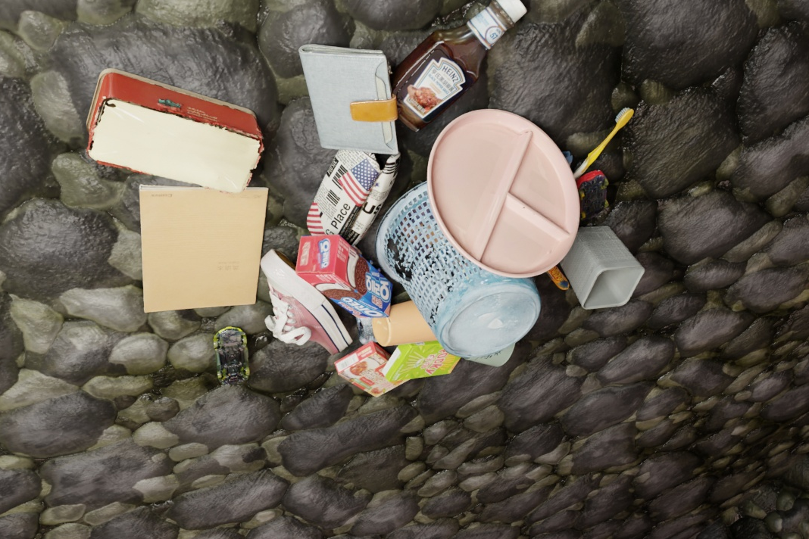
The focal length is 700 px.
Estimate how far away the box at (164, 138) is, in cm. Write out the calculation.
Endpoints: (89, 110), (260, 158)
Actual size ~ 19.4 cm
Apparent size = sqrt((260 - 89)**2 + (158 - 110)**2) = 178 px
Distance from the camera = focal length * actual size / apparent size = 700 * 19.4 / 178 = 76.3 cm
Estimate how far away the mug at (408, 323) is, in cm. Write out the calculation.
Endpoints: (373, 335), (430, 328)
Actual size ~ 9.1 cm
Apparent size = sqrt((430 - 373)**2 + (335 - 328)**2) = 57 px
Distance from the camera = focal length * actual size / apparent size = 700 * 9.1 / 57 = 111.8 cm
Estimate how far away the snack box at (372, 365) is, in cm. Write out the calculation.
Endpoints: (339, 375), (386, 351)
Actual size ~ 9.1 cm
Apparent size = sqrt((386 - 339)**2 + (375 - 351)**2) = 53 px
Distance from the camera = focal length * actual size / apparent size = 700 * 9.1 / 53 = 120.2 cm
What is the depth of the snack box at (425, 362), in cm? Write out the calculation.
Endpoints: (381, 370), (459, 357)
Actual size ~ 13.7 cm
Apparent size = sqrt((459 - 381)**2 + (370 - 357)**2) = 79 px
Distance from the camera = focal length * actual size / apparent size = 700 * 13.7 / 79 = 121.4 cm
